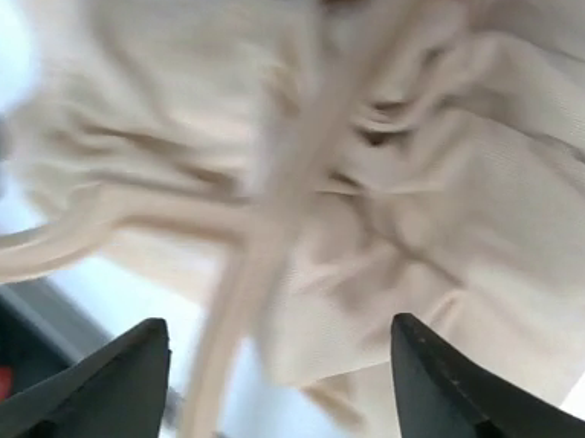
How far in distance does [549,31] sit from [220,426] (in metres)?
0.259

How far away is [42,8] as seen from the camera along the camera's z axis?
300mm

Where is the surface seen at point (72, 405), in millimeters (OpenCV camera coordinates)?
(-33, 28, 89)

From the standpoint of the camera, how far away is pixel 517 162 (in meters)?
0.219

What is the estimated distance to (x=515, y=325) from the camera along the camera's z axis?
22.0 centimetres

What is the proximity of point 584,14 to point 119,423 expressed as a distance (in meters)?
0.204

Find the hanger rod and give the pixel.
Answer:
(200, 414)

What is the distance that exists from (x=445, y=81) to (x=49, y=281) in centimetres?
30.0

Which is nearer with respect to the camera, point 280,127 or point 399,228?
point 399,228

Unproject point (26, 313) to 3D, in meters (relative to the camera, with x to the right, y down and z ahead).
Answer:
(-0.187, 0.067, 0.423)

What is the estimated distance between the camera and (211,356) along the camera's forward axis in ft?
0.697

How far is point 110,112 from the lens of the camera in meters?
0.305

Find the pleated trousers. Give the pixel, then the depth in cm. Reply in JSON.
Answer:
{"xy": [497, 183], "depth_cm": 22.3}

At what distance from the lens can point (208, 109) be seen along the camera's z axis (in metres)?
0.294

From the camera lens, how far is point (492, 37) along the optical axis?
222mm

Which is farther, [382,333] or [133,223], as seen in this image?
[382,333]

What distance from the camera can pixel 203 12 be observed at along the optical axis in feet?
0.933

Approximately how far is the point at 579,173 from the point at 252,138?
14.3cm
